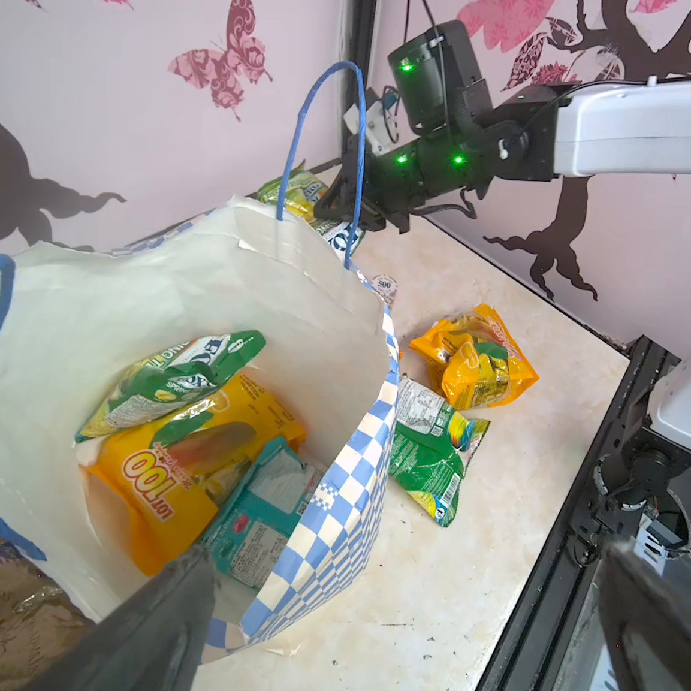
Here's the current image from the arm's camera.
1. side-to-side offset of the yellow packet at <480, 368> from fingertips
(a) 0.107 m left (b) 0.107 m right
(b) 0.107 m right
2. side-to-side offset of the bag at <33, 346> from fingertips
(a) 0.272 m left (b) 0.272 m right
(a) 0.272 m left
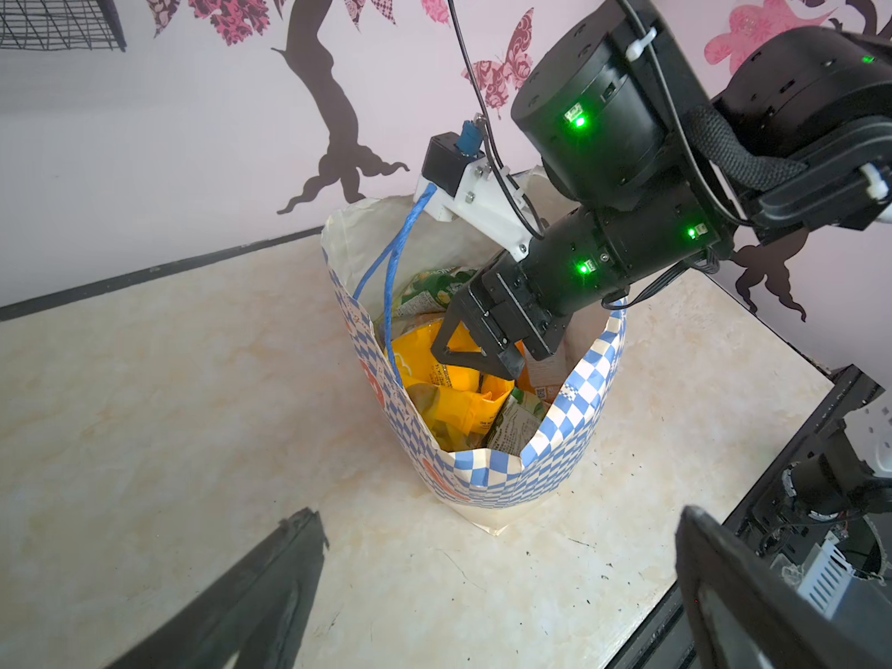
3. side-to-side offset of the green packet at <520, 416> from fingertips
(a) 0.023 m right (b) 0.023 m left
(a) 0.023 m right
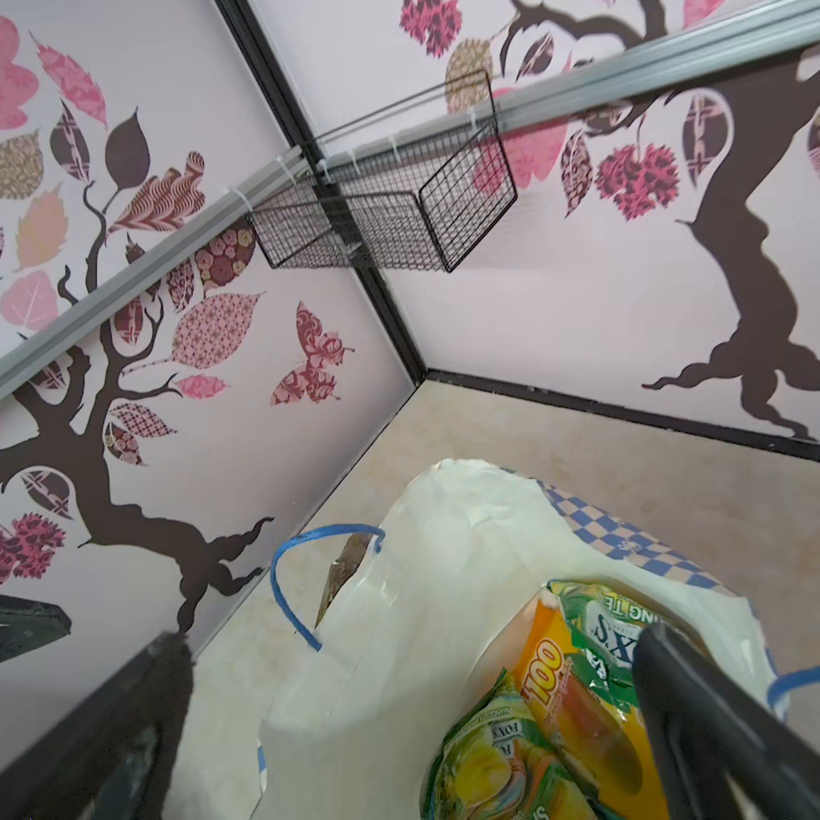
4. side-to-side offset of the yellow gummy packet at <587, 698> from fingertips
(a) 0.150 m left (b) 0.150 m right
(b) 0.150 m right
